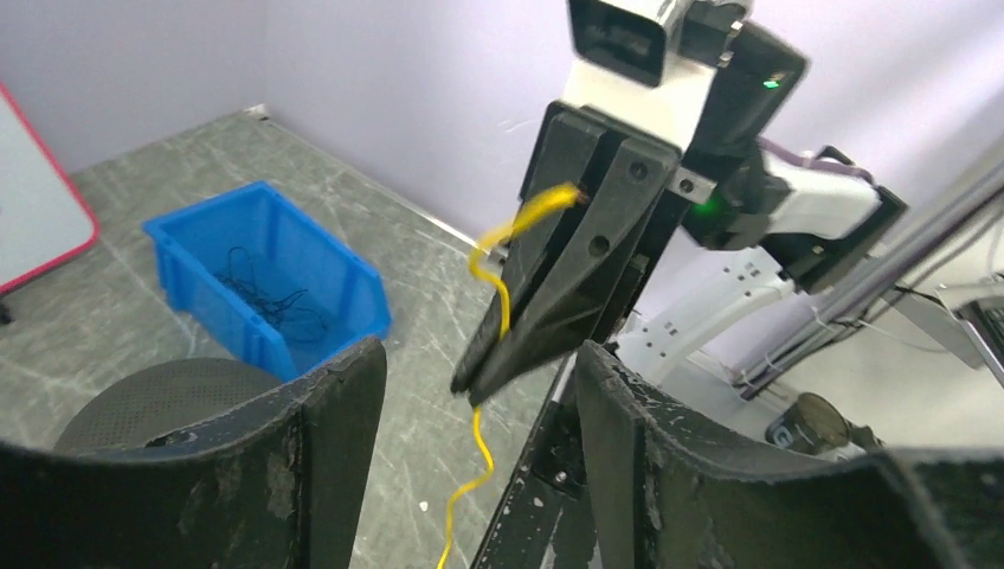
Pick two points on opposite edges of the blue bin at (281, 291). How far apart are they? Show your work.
Actual size ~ 17.3 cm
Edge pixels: (218, 339), (312, 221)
Apparent size = sqrt((312 - 218)**2 + (339 - 221)**2) = 151 px
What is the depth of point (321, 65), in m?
0.865
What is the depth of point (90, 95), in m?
0.657
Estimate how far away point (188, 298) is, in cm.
57.7
